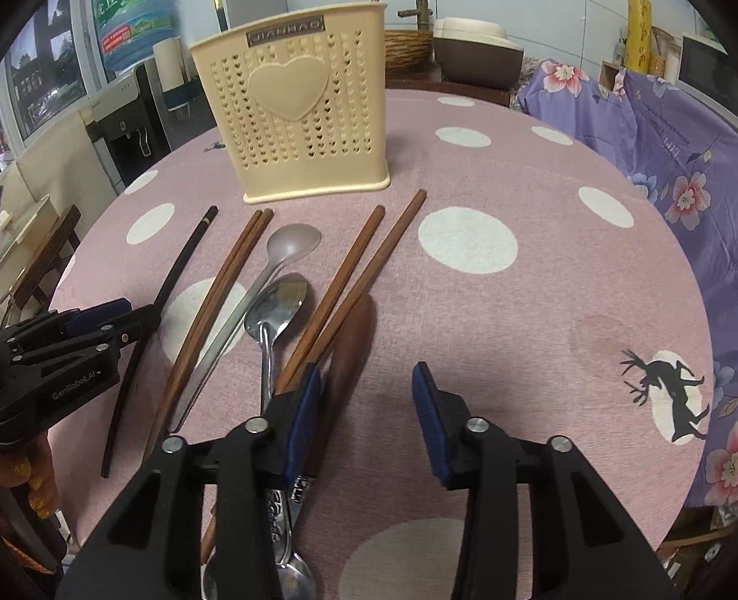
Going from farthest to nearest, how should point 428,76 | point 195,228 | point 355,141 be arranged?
1. point 428,76
2. point 195,228
3. point 355,141

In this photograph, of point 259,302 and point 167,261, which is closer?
point 259,302

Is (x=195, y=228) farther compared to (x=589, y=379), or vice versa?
(x=195, y=228)

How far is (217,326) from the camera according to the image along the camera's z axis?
158 mm

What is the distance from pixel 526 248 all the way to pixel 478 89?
62.2 cm

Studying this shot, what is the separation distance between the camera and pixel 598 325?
13.8 centimetres

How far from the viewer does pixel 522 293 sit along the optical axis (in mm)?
158

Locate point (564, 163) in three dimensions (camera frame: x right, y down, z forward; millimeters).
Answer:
(241, -167, 269)

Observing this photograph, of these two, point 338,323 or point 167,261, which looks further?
point 167,261

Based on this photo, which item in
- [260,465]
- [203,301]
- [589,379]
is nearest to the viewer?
[260,465]

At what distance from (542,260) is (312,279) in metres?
0.154

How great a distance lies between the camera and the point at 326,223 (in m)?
0.208

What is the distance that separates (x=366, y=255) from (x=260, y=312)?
0.249 feet

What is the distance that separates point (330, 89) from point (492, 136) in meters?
0.249

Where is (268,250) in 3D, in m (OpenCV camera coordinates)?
(-0.068, -0.034, 0.188)

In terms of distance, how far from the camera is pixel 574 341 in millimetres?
134

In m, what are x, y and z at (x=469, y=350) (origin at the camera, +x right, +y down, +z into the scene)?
(0.050, 0.026, 0.139)

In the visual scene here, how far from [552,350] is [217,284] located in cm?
20.6

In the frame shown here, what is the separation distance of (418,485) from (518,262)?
0.480 ft

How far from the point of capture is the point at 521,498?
0.095m

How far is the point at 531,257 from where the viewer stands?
0.575 ft

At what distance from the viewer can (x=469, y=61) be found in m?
0.480

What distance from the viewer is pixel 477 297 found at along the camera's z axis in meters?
0.159
